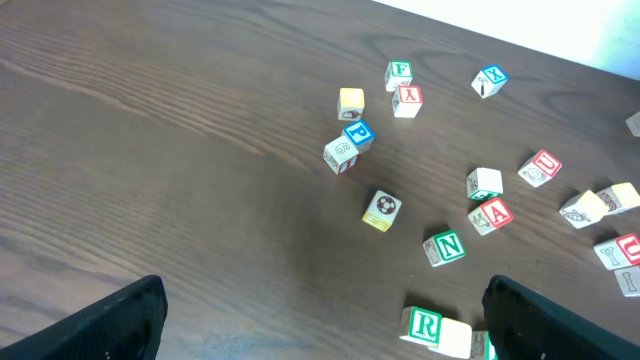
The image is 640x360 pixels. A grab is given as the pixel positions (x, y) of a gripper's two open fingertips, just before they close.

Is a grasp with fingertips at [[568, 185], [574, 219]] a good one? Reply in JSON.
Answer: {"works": false, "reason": "finger_hits_object"}

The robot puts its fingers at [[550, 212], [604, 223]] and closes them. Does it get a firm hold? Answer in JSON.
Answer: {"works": true}

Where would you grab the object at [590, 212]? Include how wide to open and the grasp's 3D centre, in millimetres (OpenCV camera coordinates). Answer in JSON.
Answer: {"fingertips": [[573, 235], [578, 189]], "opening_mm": 68, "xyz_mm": [316, 39, 400]}

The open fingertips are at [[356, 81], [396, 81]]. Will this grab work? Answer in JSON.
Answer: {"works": false, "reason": "misses"}

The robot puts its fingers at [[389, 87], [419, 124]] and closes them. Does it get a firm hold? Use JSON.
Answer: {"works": false, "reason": "blocked"}

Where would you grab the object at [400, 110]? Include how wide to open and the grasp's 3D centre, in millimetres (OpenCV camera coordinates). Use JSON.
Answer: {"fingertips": [[377, 104], [430, 106]], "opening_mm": 76, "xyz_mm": [113, -103, 449]}

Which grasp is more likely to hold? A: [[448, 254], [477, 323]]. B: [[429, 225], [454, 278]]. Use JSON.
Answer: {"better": "B", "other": "finger_hits_object"}

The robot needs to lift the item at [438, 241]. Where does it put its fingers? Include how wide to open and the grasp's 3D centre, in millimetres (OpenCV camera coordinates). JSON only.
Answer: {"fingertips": [[432, 232], [448, 270]], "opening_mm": 44, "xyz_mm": [132, 79, 363]}

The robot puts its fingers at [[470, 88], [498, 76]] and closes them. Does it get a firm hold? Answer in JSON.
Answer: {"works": true}

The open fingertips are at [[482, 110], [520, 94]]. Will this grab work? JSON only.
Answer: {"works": false, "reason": "misses"}

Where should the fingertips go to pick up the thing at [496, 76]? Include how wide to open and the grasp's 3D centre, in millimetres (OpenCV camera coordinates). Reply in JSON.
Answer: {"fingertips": [[473, 97], [509, 84]], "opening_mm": 71, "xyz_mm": [249, -132, 476]}

